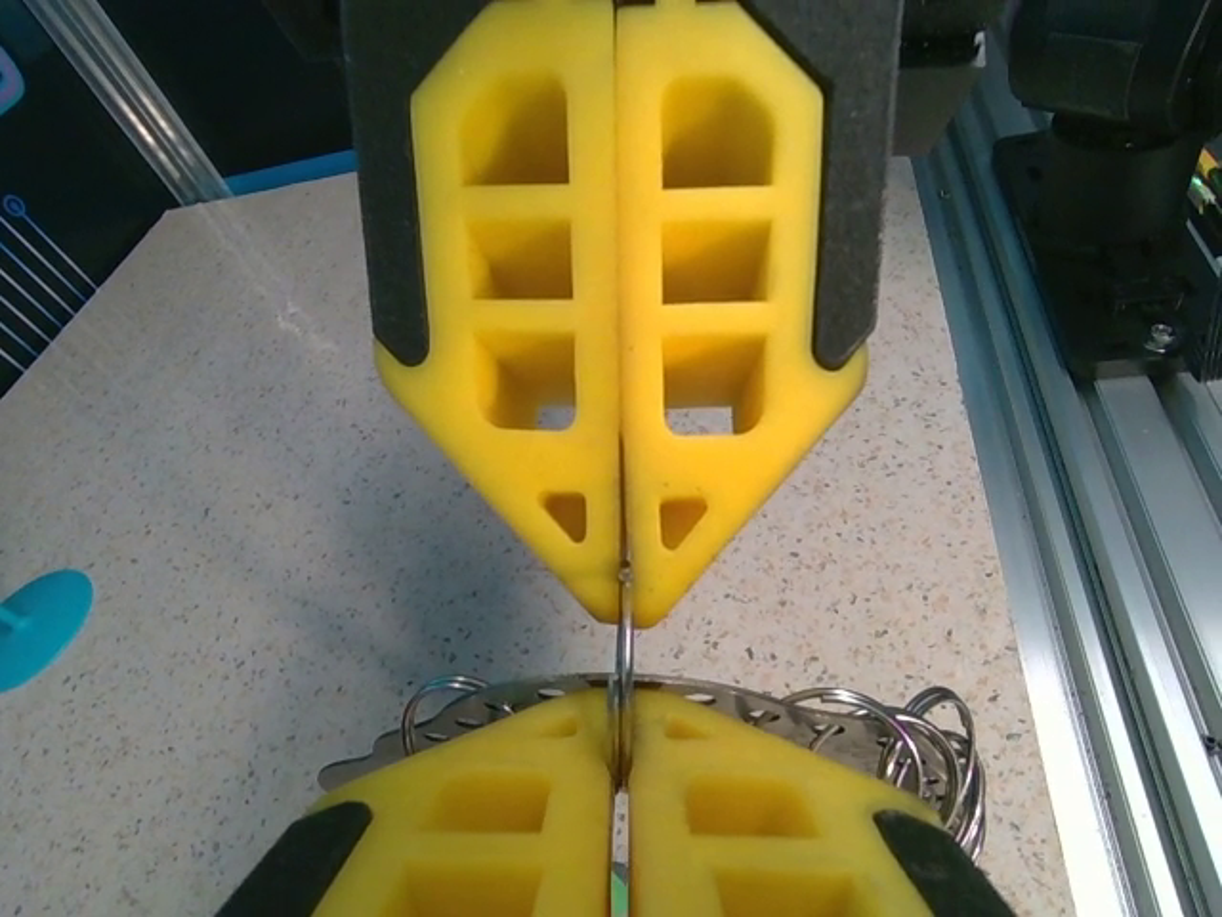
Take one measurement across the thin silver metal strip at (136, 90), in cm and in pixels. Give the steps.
Real span ≈ 5.1 cm
Opposite edges: (109, 112), (152, 79)
Span in pixels = √((152 - 109)² + (112 - 79)²) = 54 px
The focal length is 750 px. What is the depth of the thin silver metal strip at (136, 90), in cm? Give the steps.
Depth = focal length · real span / span in pixels = 750 · 5.1 / 54 = 70.8 cm
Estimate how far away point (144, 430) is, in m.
0.51
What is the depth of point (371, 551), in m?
0.38
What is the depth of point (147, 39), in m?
0.69
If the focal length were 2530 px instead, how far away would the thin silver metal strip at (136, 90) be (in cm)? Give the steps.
Depth = focal length · real span / span in pixels = 2530 · 5.1 / 54 = 238.9 cm
